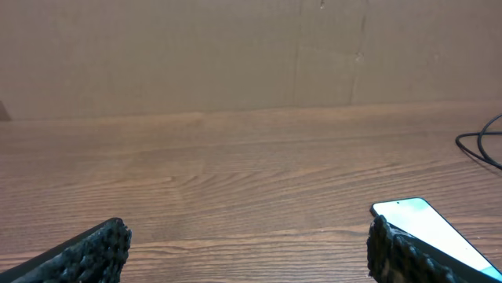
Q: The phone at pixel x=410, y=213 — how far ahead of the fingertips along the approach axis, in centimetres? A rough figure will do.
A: 17 cm
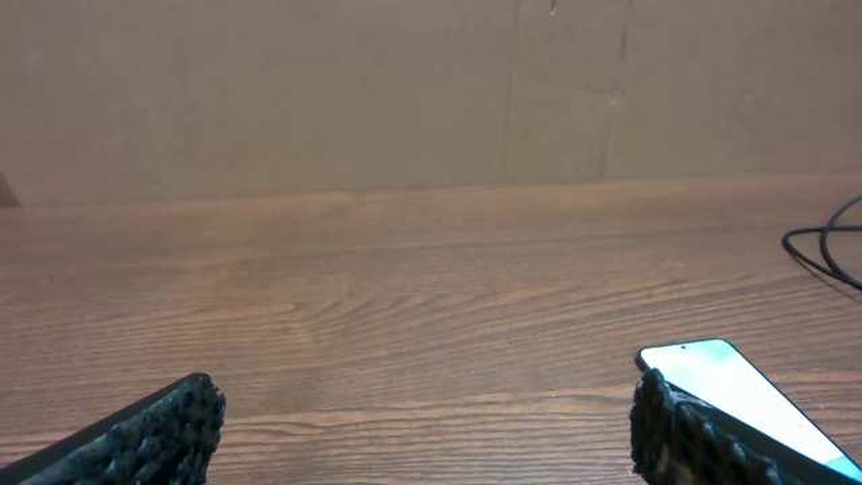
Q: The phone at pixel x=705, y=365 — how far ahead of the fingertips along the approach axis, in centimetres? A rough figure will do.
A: 17 cm
